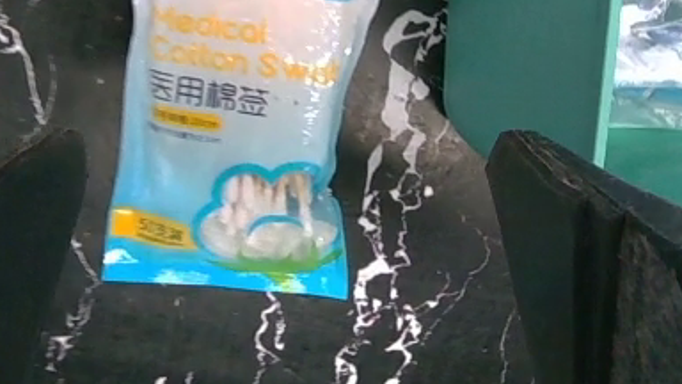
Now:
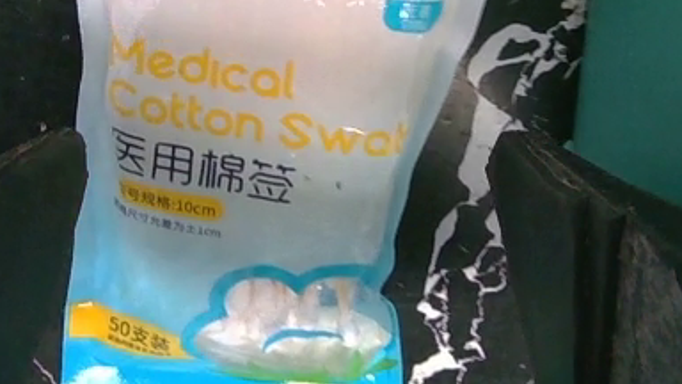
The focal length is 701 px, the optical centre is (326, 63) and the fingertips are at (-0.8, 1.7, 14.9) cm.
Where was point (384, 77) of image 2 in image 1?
[322, 29]
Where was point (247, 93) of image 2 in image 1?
[238, 40]
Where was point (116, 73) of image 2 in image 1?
[155, 31]
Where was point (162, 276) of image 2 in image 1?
[180, 176]
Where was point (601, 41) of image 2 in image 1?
[460, 21]
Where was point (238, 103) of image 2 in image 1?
[231, 47]
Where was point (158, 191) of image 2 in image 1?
[180, 111]
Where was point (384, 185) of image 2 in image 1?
[325, 105]
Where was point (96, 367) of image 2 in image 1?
[128, 261]
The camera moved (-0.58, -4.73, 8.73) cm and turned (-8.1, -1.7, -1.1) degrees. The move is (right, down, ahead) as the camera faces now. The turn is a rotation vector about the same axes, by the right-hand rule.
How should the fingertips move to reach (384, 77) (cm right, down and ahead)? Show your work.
Same point in image 1: (322, 29)
Lens distortion: small
Without the rotation = (322, 29) rotated by (8.1, 1.7, 1.1) degrees = (345, -72)
Shift in y = -72 - 77 = -149 px
Pixels from centre = -72 - 63 = -135 px
Depth = (focal length × move down - pixels from centre × move ahead) / shift = (701 × (-4.73) - (-135) × 8.73) / (-149) = (-3315.73 - (-1178.55)) / (-149) = -2137.18 / (-149) = 14.3 cm
Right of the camera = (x - centre x) × depth / focal length = (384 - 326) × 14.3 / 701 = 1.2 cm
Down from the camera = (y - centre y) × depth / focal length = (77 - 63) × 14.3 / 701 = 0.3 cm
From the fingertips = (right, down, depth) - fingertips = (1.2, 0.3, 14.3) - (-0.8, 1.7, 14.9) = (2.0, -1.4, -0.6) cm
Would the fingertips close on that exact spot? maybe
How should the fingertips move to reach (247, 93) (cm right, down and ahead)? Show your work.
Same point in image 1: (238, 40)
Lens distortion: small
Without the rotation = (238, 40) rotated by (8.1, 1.7, 1.1) degrees = (259, -62)
Shift in y = -62 - 93 = -155 px
Pixels from centre = -62 - 63 = -125 px
Depth = (focal length × move down - pixels from centre × move ahead) / shift = (701 × (-4.73) - (-125) × 8.73) / (-155) = (-3315.73 - (-1091.25)) / (-155) = -2224.48 / (-155) = 14.4 cm
Right of the camera = (x - centre x) × depth / focal length = (247 - 326) × 14.4 / 701 = -1.6 cm
Down from the camera = (y - centre y) × depth / focal length = (93 - 63) × 14.4 / 701 = 0.6 cm
From the fingertips = (right, down, depth) - fingertips = (-1.6, 0.6, 14.4) - (-0.8, 1.7, 14.9) = (-0.8, -1.1, -0.5) cm
Would the fingertips close on that exact spot? maybe
